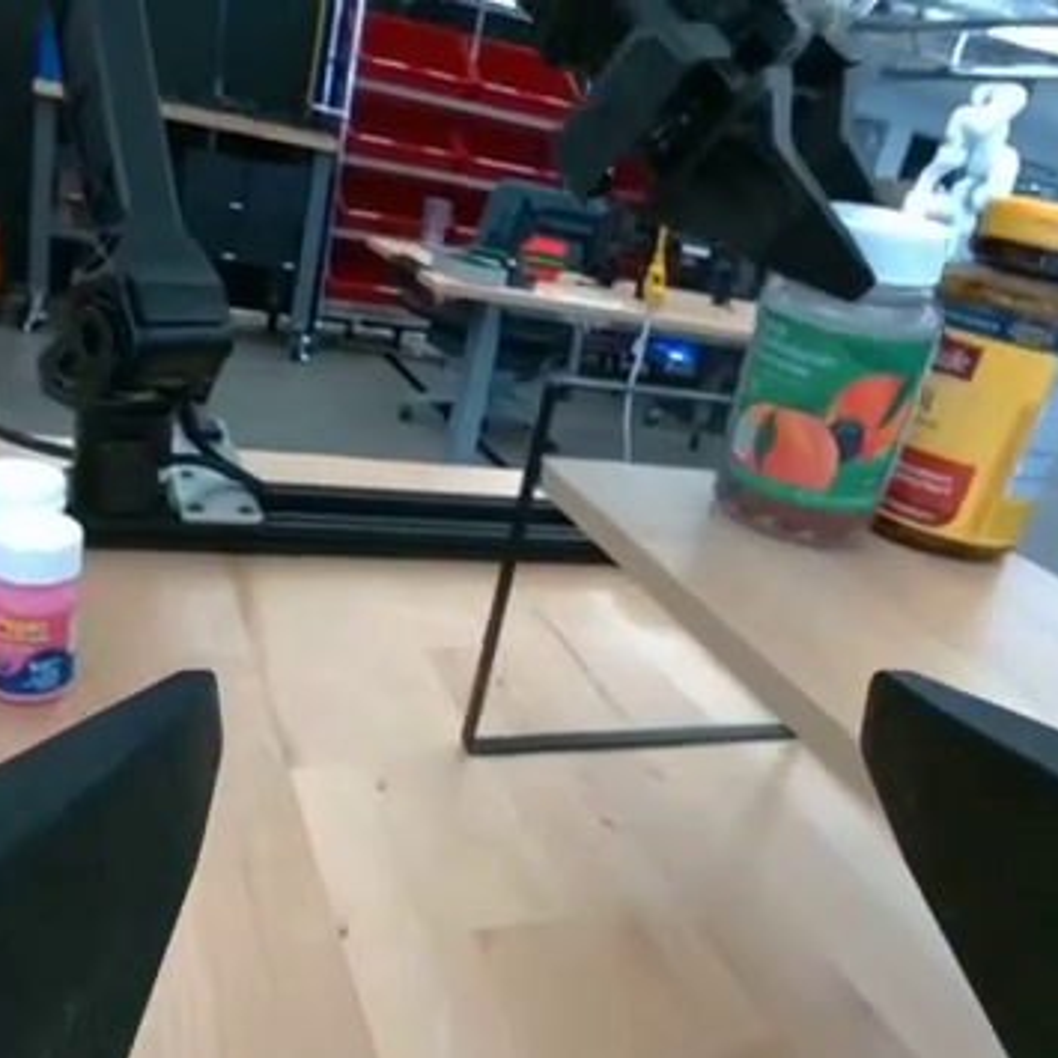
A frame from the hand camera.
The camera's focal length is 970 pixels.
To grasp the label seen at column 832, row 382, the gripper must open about 5.9 cm.
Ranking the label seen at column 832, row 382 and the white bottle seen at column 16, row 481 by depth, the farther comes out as the white bottle.
